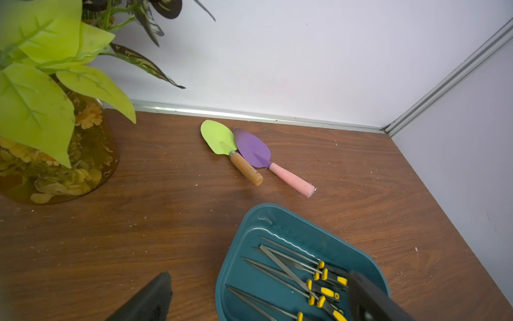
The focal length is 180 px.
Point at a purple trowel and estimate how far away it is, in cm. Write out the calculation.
Location: (253, 148)
Opposite edges: (233, 132), (307, 197)
Size in pixels = sqrt((307 - 233)^2 + (197 - 132)^2) = 98 px
Actual size ≈ 20.4 cm
Depth = focal length * actual size / size in pixels = 180 * 20.4 / 98 = 37.5 cm
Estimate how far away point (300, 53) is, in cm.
38.4
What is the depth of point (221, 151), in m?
0.372
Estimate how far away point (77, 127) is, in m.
0.204
